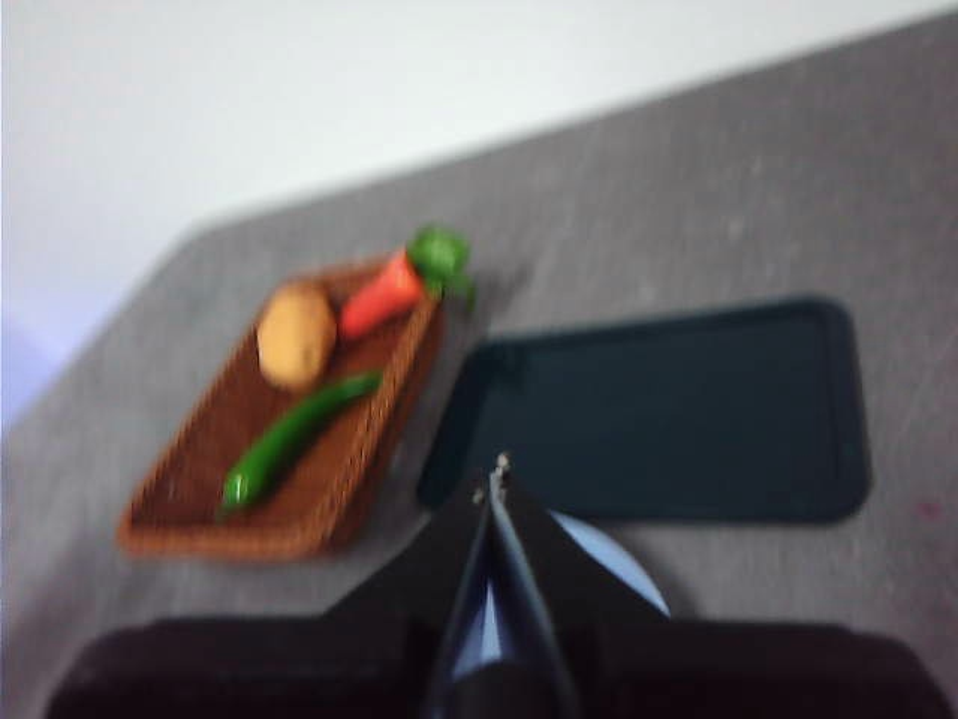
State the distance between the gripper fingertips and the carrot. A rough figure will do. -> 43cm
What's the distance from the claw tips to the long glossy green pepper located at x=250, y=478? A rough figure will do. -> 41cm
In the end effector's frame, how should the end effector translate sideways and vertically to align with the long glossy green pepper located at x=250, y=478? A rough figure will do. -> 17cm left, 18cm down
